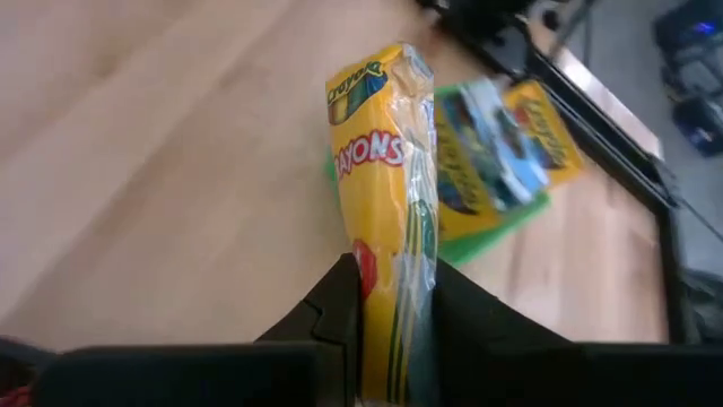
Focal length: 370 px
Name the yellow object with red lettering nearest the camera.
A box of Crayola crayons

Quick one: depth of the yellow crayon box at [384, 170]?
0.086 m.

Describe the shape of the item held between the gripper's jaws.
A flat, elongated rectangle

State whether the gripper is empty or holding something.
Holding something

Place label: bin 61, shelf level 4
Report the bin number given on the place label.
The bin number is 61.

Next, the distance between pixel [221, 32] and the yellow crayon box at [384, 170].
0.231 m.

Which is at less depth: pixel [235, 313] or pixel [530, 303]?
Pixel [235, 313].

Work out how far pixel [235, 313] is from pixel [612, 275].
0.405 m.

